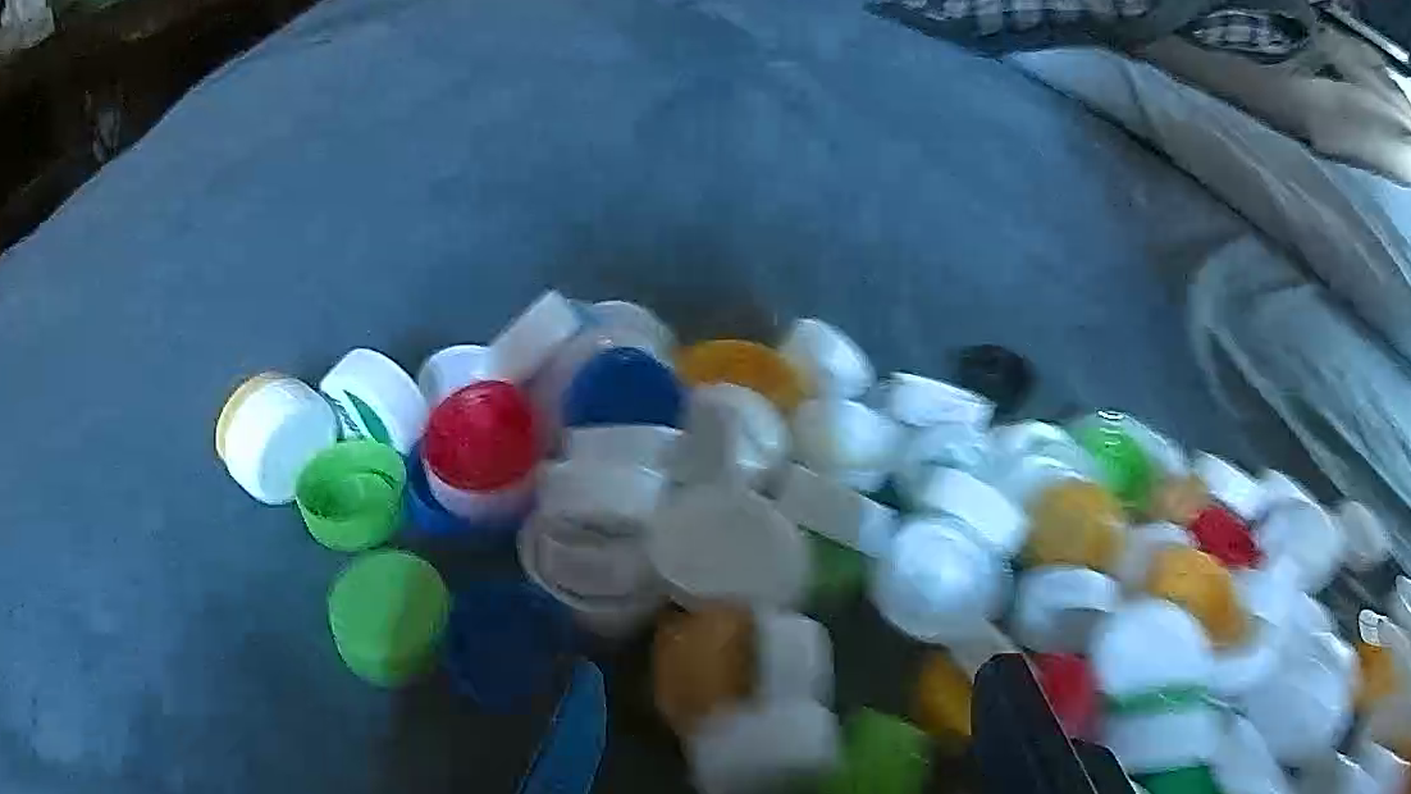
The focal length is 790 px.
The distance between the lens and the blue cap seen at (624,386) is 0.185 m.
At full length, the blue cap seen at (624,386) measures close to 0.028 m.
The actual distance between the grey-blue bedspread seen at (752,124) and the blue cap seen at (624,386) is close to 0.253 m.
